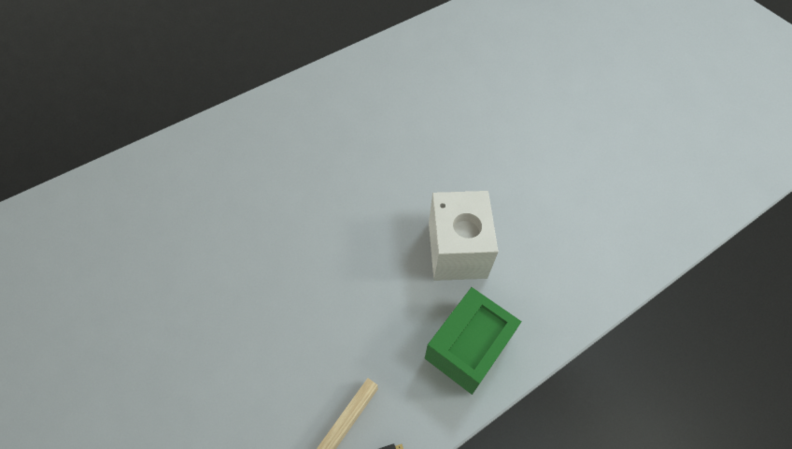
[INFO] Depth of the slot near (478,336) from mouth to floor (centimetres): 0.6
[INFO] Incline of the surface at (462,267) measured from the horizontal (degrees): 90
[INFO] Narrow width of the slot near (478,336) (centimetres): 3.0
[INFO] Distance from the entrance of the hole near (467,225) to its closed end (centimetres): 1.6
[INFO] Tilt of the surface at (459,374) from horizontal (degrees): 89
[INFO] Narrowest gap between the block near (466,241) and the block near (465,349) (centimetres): 2.9
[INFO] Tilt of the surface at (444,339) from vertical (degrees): 90
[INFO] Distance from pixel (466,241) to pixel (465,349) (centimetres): 10.7
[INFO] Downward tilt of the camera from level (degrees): 60
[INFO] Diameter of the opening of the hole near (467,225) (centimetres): 3.0
